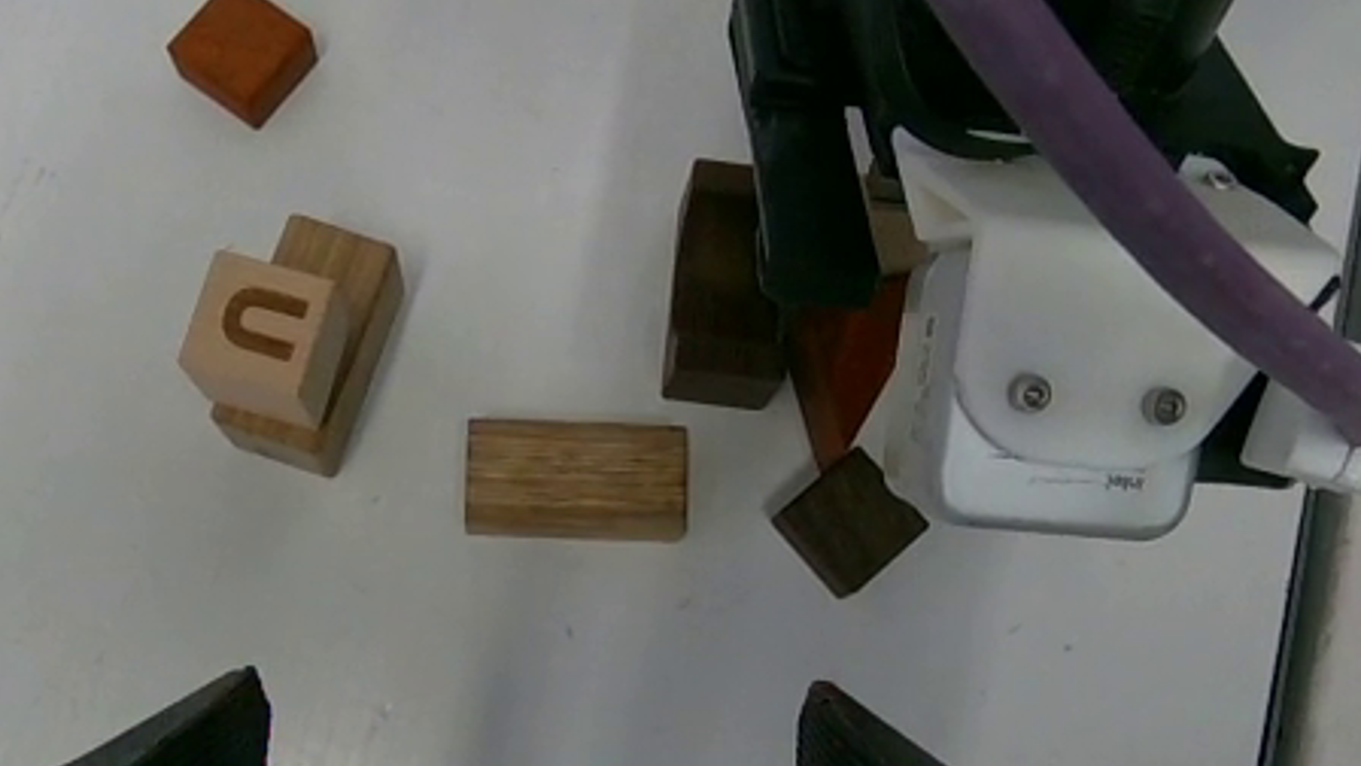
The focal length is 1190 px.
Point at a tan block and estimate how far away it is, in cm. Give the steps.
Position in the image: (268, 326)
Opposite edges: (193, 319), (342, 360)
Apparent size = √((342 - 193)² + (360 - 319)²) = 155 px
Real size ≈ 3.6 cm
Distance from the camera = focal length × real size / apparent size = 1190 × 3.6 / 155 = 27.6 cm
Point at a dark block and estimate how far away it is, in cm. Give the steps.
Position in the image: (843, 524)
Opposite edges: (815, 483), (887, 566)
Apparent size = √((887 - 815)² + (566 - 483)²) = 110 px
Real size ≈ 2.9 cm
Distance from the camera = focal length × real size / apparent size = 1190 × 2.9 / 110 = 31.4 cm
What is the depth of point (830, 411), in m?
0.315
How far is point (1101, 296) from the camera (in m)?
0.163
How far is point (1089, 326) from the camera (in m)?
0.165
